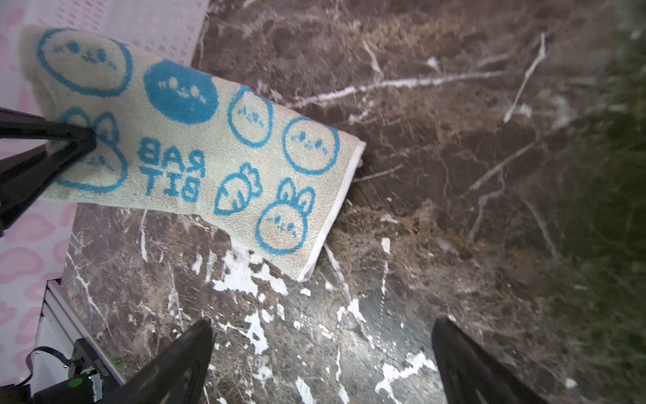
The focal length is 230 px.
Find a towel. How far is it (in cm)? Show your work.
Pixel: (200, 149)
Opposite edges: (154, 209), (199, 71)
Size in the image = √((199 − 154)² + (209 − 71)²) = 145 px
Physical size ≈ 11.6 cm
Depth = focal length × physical size ÷ size in the image = 230 × 11.6 ÷ 145 = 18.4 cm
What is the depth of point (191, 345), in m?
0.082
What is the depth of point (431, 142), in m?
0.171
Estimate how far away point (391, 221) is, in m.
0.180
